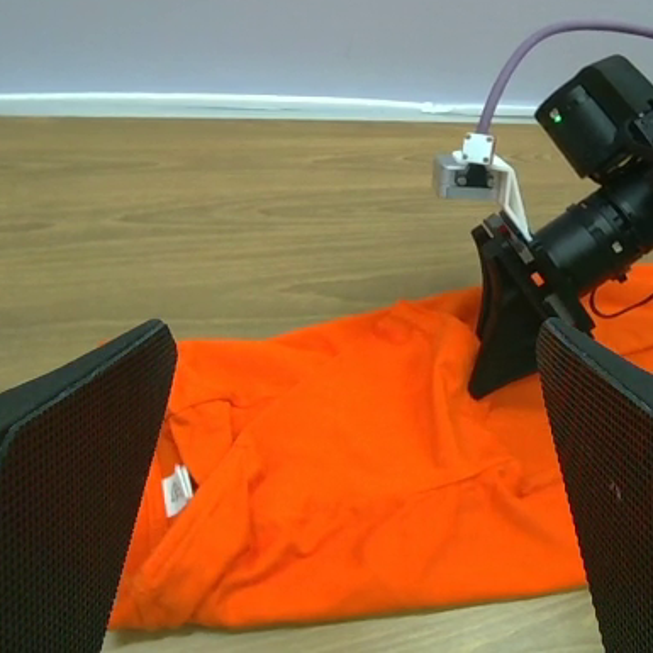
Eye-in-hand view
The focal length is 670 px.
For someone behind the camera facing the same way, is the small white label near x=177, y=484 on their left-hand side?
Yes

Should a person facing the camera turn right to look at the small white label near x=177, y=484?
Yes

